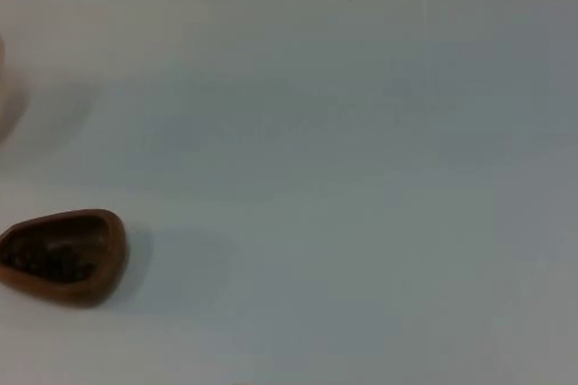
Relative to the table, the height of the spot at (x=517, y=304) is 0.0 cm.
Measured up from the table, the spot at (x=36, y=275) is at 1.7 cm.
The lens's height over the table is 38.1 cm.
